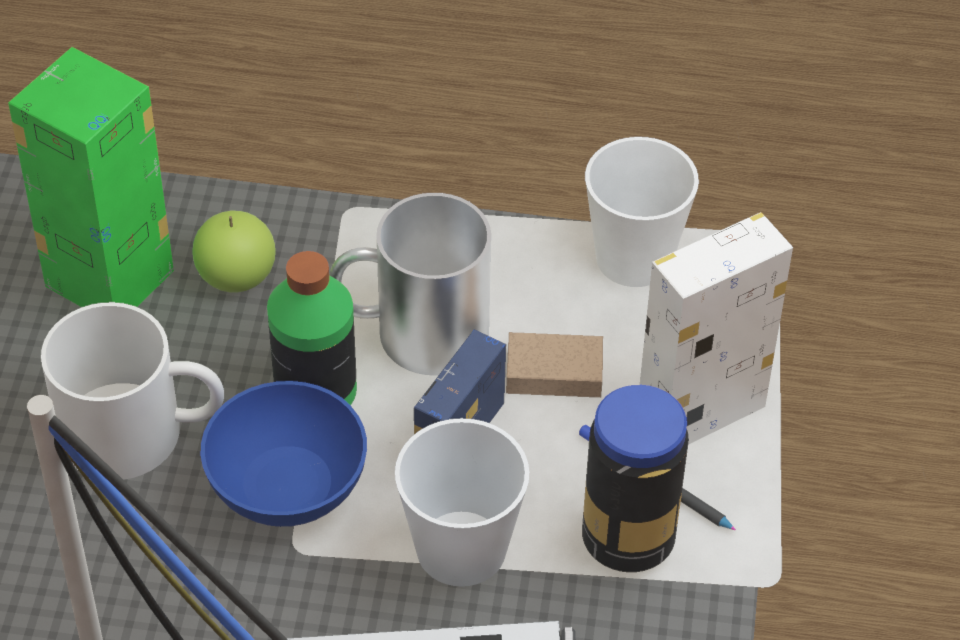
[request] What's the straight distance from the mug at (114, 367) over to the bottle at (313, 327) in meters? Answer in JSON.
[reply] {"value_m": 0.17}
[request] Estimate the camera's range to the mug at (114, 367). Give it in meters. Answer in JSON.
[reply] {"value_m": 1.74}
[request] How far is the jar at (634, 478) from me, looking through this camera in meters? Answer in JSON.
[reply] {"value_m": 1.56}
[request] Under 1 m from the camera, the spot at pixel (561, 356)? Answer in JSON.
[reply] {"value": false}
